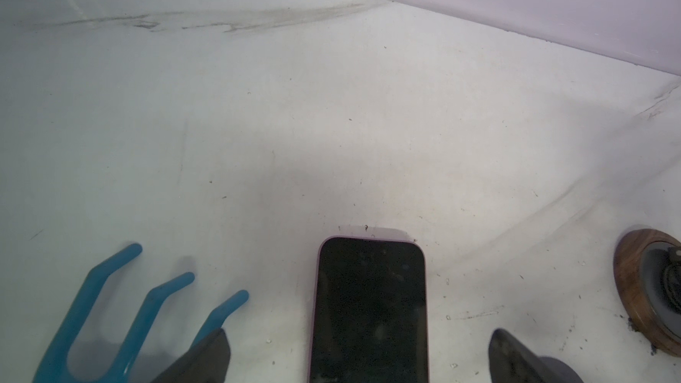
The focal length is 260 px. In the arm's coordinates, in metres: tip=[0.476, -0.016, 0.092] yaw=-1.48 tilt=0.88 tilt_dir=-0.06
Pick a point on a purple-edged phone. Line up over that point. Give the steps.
Purple-edged phone: at (369, 370)
Spot straight below the gripper: (342, 331)
Offset right in the image: about 0.016 m
Offset up in the image: about -0.020 m
Image right, in the arm's axes = (cos(yaw), sin(yaw)) = (cos(-1.48), sin(-1.48)) = (0.091, -0.996)
Image up, in the arm's axes = (-sin(yaw), cos(yaw)) = (0.996, 0.091)
Move = offset right * image right + offset up * image up = 0.016 * (0.091, -0.996) + (-0.020) * (0.996, 0.091) = (-0.018, -0.018) m
Goal = tip + move = (0.476, -0.016) + (-0.018, -0.018) = (0.458, -0.034) m
Distance to move = sqrt((-0.018)^2 + (-0.018)^2) = 0.025 m
Lined up to begin with (within 0.02 m)? 0.025 >= 0.02, so no
